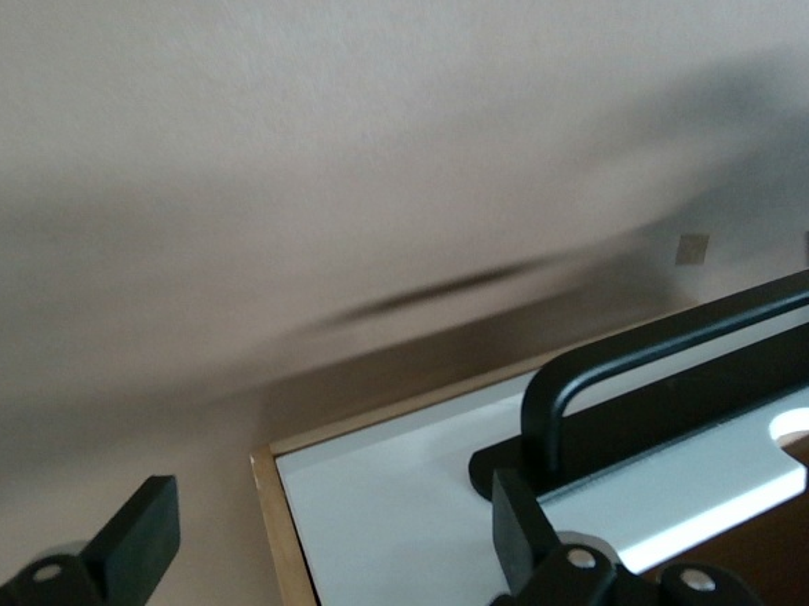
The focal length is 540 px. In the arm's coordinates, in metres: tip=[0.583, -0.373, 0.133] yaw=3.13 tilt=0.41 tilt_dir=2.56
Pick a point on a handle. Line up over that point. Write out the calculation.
Handle: at (580, 368)
Spot straight below the gripper: (264, 326)
Offset right in the image ≈ 0.107 m
Offset up in the image ≈ 0.009 m (measured parallel to the ground, though from here the point appears below the landing spot)
Image right, in the arm's axes = (cos(yaw), sin(yaw)) = (cos(3.13), sin(3.13)) = (-1.000, 0.012)
Image up, in the arm's axes = (-sin(yaw), cos(yaw)) = (-0.012, -1.000)
Move = offset right × image right + offset up × image up = 0.107 × (-1.000, 0.012) + 0.009 × (-0.012, -1.000) = (-0.107, -0.008) m
New position = tip + move = (0.583, -0.373) + (-0.107, -0.008) = (0.476, -0.381) m
Distance to move = √((-0.107)² + (-0.008)²) = 0.107 m
Lined up to begin with (within 0.02 m)? 0.107 ≥ 0.02, so no
